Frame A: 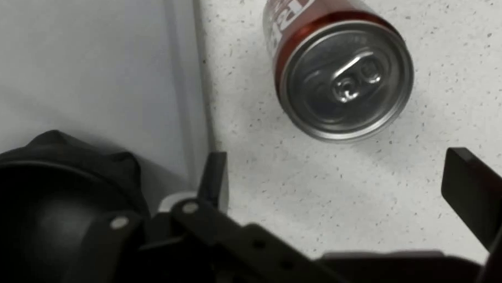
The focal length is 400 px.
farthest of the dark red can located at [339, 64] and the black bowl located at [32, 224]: the black bowl
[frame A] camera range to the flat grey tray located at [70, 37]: 0.25 meters
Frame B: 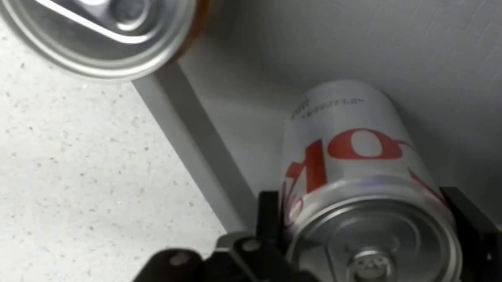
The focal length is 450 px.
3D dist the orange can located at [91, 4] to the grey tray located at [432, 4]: 0.15 meters
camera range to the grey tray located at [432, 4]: 0.21 meters
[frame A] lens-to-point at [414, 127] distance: 0.29 meters
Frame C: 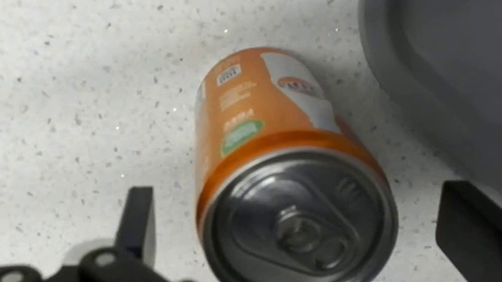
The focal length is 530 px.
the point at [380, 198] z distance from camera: 0.15 meters
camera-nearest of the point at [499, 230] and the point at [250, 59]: the point at [499, 230]
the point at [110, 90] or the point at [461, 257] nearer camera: the point at [461, 257]
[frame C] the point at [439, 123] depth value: 0.23 meters
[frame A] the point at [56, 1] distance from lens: 0.24 meters
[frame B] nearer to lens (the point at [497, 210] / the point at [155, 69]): the point at [155, 69]
